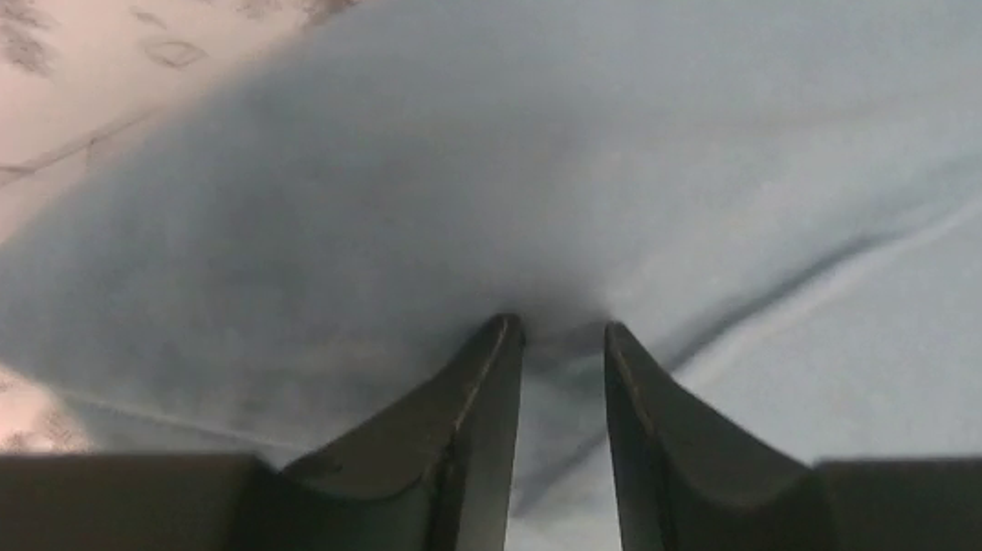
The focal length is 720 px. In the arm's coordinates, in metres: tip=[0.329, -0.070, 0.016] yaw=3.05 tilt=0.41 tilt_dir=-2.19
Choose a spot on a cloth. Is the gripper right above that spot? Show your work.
Cloth: at (819, 119)
Where the gripper would land: (554, 329)
Gap right in the picture ≈ 0.052 m
Gap up in the picture ≈ 0.042 m
Picture right, in the arm's axes = (cos(yaw), sin(yaw)) = (cos(3.05), sin(3.05)) = (-0.996, 0.091)
Picture up, in the arm's axes = (-sin(yaw), cos(yaw)) = (-0.091, -0.996)
Move = gap right × picture right + gap up × picture up = 0.052 × (-0.996, 0.091) + 0.042 × (-0.091, -0.996) = (-0.056, -0.037) m
Target = tip + move = (0.329, -0.070) + (-0.056, -0.037) = (0.273, -0.107) m
Length of the move = √((-0.056)² + (-0.037)²) = 0.067 m
Lined up (within 0.02 m)? 0.067 ≥ 0.02, so no
